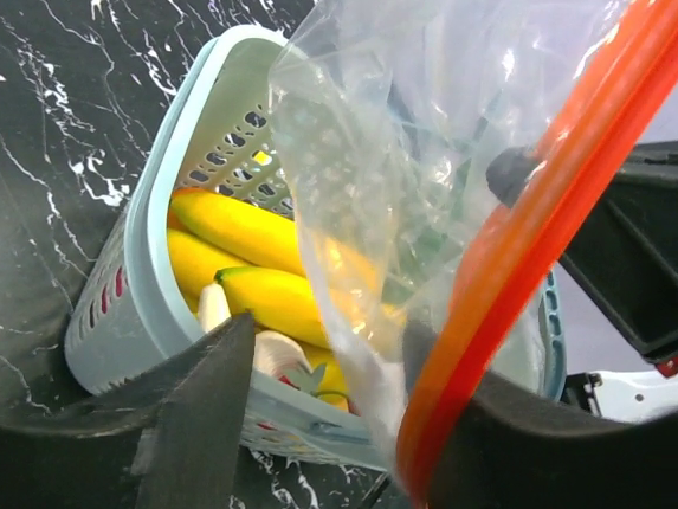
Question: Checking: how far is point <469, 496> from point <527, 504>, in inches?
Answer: 0.6 inches

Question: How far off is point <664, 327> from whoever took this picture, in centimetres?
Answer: 15.6 centimetres

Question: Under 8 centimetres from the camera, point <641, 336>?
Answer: no

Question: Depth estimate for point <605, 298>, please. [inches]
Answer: 6.3 inches

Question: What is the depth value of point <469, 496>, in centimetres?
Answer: 6.9 centimetres

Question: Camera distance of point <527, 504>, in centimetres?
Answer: 5.5 centimetres

